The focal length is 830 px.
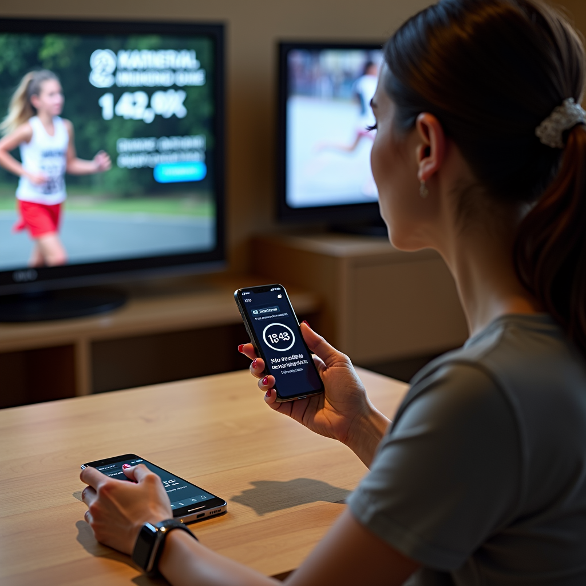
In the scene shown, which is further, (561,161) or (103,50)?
(103,50)

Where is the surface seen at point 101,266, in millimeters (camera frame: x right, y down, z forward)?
(-648, -90, 2803)

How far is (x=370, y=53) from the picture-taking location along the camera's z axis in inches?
126

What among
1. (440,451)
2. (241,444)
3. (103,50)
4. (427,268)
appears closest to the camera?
(440,451)

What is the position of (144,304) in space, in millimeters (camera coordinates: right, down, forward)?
(-514, 41, 2865)

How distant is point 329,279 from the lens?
9.77 ft

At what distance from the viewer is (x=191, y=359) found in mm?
3258

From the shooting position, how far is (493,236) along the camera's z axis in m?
0.85

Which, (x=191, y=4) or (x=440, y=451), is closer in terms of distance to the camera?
(x=440, y=451)

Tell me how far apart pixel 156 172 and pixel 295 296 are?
66 cm

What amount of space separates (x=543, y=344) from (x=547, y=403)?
0.22 ft

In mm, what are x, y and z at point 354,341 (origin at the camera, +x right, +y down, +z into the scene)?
(223, 175, 3006)

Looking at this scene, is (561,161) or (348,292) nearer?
(561,161)

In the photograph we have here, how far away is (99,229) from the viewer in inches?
109

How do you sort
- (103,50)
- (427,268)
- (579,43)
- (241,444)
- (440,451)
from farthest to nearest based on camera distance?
(427,268) > (103,50) > (241,444) > (579,43) > (440,451)

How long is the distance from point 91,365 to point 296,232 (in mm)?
981

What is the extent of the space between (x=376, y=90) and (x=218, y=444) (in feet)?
2.00

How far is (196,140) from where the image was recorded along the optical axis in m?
2.92

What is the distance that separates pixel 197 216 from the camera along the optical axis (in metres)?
2.99

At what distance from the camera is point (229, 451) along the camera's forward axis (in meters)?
1.26

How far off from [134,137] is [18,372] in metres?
0.91

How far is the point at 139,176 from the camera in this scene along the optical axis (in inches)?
111

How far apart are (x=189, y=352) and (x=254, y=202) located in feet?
2.12
